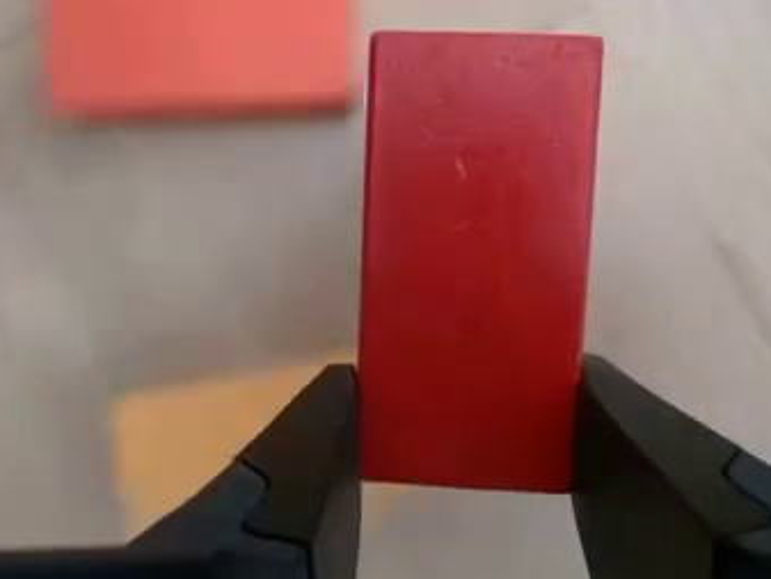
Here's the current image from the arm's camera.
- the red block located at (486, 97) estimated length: 60 millimeters
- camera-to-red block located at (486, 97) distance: 98 millimeters
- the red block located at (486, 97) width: 29 millimeters
